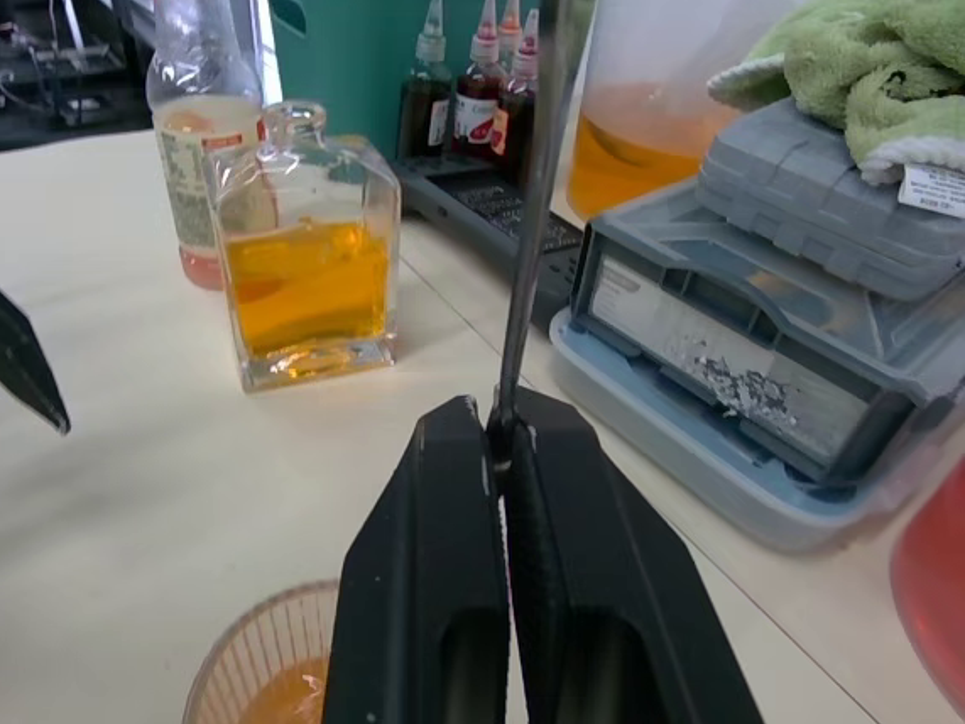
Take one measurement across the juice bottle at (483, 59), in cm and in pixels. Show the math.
Actual size ~ 11.4 cm
Edge pixels: (467, 153), (494, 0)
Size in the image = sqrt((494 - 467)**2 + (153 - 0)**2) = 155 px
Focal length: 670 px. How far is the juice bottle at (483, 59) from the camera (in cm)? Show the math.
Distance = focal length * actual size / size in the image = 670 * 11.4 / 155 = 49.3 cm
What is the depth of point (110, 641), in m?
0.25
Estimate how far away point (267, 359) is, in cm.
35.8
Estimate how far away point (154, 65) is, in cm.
37.0
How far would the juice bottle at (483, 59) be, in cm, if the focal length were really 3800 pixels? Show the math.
Distance = focal length * actual size / size in the image = 3800 * 11.4 / 155 = 279.5 cm
